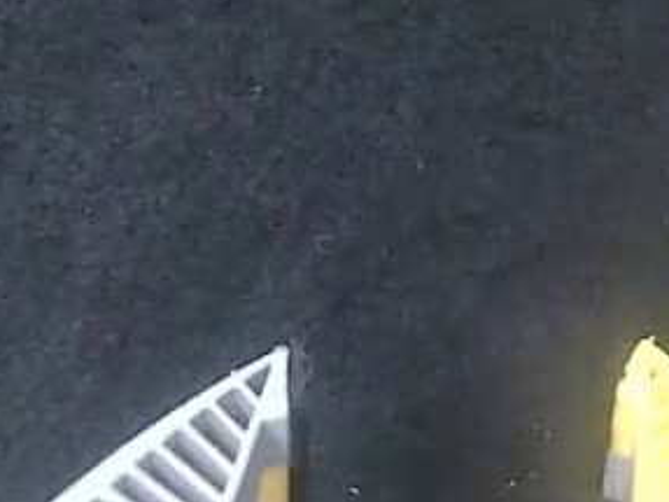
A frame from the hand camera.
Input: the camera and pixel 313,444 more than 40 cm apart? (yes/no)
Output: no
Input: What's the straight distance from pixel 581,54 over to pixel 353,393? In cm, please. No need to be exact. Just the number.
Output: 8
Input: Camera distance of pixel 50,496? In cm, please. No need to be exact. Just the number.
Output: 16
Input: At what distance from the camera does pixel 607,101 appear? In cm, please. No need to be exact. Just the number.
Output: 20
